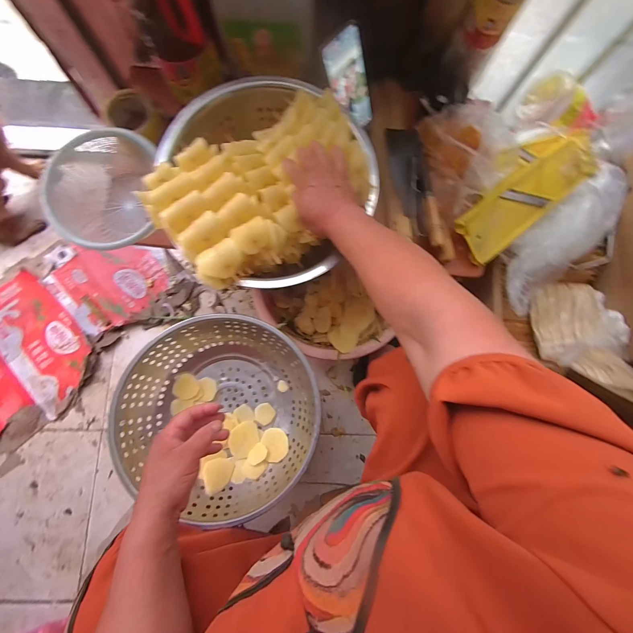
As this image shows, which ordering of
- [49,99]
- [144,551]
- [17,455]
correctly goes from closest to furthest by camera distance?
[144,551] < [17,455] < [49,99]

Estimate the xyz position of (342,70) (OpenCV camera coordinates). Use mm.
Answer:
(44, -413, 480)

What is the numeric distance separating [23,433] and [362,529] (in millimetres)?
946

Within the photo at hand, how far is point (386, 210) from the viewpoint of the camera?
1.821 feet

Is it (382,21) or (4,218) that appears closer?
(382,21)

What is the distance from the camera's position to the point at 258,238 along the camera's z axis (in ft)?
1.470

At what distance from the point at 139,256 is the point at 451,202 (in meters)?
0.835

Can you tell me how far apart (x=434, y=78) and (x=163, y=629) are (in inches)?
36.04

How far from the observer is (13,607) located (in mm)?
663

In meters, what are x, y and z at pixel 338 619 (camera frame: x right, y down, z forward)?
(0.016, 0.221, 0.208)

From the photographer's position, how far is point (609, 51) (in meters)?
0.578

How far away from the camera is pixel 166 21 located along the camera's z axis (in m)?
0.443

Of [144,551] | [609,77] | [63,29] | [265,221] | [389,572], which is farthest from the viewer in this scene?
[609,77]

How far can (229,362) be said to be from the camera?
0.587 m

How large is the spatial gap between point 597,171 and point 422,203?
468 mm

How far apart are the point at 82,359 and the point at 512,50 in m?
1.240

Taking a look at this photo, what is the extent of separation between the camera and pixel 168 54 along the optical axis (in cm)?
47.6

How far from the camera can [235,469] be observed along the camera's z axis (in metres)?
0.537

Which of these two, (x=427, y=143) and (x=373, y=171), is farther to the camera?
(x=427, y=143)

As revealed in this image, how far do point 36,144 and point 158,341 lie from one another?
90.4 centimetres

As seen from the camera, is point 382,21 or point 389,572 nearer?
point 389,572

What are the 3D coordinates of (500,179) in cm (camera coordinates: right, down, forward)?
(34.0, -25.4, 53.0)

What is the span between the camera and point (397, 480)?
0.899ft
